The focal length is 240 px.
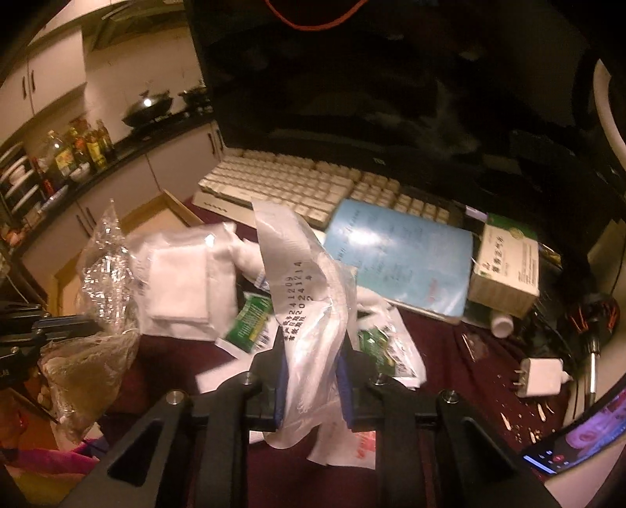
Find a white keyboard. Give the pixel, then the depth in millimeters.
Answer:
[290, 184], 360 millimeters

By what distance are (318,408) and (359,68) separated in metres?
0.345

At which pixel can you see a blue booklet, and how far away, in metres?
(399, 254), 0.254 metres

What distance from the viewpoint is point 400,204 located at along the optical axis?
0.993ft

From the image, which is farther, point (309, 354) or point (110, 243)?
point (110, 243)

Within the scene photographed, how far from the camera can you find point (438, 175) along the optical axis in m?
0.274

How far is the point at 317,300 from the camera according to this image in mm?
108

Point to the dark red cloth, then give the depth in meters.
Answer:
(450, 352), 0.195 meters

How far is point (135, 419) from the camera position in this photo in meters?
0.159

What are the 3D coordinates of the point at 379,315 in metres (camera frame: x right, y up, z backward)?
(0.069, -0.046, -0.227)

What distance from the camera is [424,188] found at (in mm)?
305

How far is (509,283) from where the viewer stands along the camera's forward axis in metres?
0.162

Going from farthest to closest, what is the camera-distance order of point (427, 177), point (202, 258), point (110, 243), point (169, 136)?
point (169, 136), point (427, 177), point (202, 258), point (110, 243)

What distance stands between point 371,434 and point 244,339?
13.9cm

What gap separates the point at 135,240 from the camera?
22.8 centimetres

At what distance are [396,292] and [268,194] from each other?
23.8 centimetres

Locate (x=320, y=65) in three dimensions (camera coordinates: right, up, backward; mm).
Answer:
(16, 279, -241)

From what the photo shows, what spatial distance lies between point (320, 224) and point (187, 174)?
107.3 centimetres

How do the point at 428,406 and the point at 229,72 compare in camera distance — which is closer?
the point at 428,406

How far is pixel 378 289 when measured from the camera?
0.806 ft
